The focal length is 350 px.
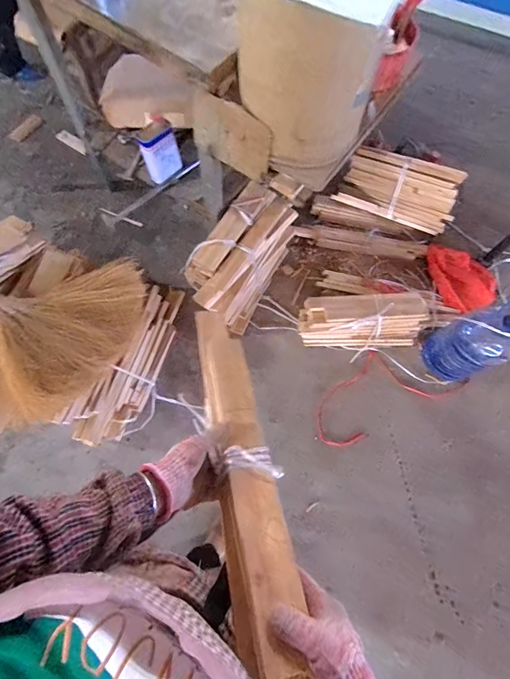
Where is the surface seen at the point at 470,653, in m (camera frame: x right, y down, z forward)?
(0.629, 0.917, 1.019)

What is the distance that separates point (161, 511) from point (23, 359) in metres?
0.70

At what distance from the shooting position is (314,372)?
131.9cm

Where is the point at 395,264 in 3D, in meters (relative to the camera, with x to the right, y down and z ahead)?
(0.599, -0.318, 1.487)

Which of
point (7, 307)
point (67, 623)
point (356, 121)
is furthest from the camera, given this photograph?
point (7, 307)

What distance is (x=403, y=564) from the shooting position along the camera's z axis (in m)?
1.12

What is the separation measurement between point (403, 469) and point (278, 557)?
953 millimetres

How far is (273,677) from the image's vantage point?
33.9 cm

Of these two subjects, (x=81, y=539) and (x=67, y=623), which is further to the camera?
(x=81, y=539)

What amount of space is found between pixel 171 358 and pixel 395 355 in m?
0.87

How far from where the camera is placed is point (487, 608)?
1.04m

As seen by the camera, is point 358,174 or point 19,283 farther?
point 358,174

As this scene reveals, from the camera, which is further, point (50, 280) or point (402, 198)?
point (402, 198)

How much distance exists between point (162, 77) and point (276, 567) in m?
1.56

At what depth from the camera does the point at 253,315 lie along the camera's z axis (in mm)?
1335

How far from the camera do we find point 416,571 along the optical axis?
3.614ft

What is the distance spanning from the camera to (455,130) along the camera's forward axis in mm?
1663

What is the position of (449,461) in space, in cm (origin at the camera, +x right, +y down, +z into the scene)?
(65.3, 40.9, 117.5)

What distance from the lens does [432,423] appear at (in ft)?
4.03

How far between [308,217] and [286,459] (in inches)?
39.24

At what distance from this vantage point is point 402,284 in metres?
1.44

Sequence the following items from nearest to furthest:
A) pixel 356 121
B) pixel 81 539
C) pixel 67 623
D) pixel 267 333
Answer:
pixel 67 623, pixel 81 539, pixel 356 121, pixel 267 333

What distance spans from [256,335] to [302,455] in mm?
459
